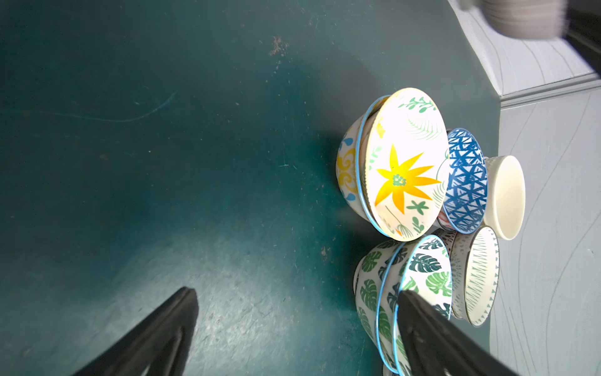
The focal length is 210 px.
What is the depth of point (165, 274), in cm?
13.0
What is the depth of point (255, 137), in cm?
16.4
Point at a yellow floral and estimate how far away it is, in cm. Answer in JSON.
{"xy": [403, 178], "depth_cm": 22.4}
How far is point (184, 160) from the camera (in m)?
0.136
